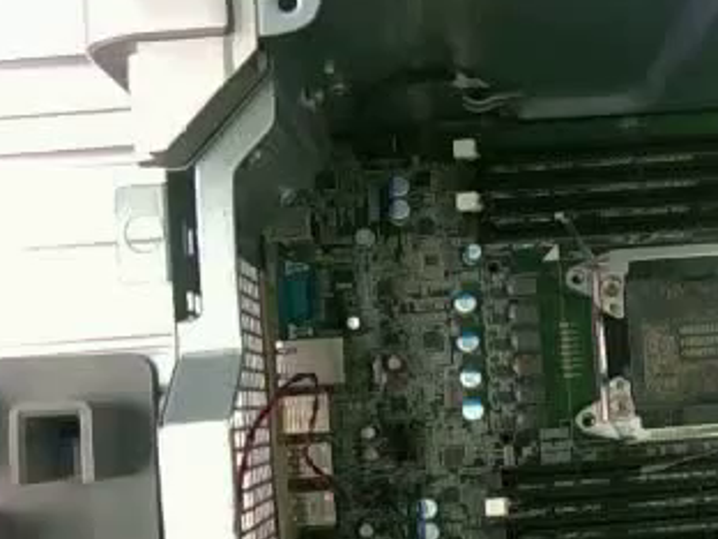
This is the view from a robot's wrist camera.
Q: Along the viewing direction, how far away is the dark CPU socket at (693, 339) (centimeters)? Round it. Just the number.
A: 34
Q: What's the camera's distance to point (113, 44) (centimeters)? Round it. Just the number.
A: 23
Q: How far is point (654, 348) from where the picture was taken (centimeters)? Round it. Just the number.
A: 34
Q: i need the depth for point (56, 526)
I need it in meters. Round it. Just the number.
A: 0.38
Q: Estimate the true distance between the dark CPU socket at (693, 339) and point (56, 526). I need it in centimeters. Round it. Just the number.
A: 27
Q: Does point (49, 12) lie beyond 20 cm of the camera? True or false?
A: True.
